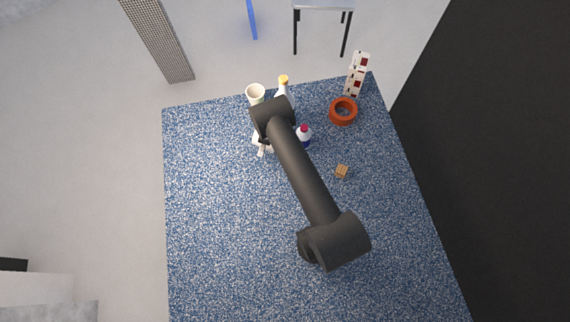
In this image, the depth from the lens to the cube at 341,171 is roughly 42.2 inches.
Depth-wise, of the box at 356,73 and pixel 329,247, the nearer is pixel 329,247.
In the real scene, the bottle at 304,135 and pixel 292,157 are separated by 14.9 inches, point to point.
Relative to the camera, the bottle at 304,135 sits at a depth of 41.8 inches.
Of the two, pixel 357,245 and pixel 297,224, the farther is pixel 297,224.
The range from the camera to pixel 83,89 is 89.9 inches.
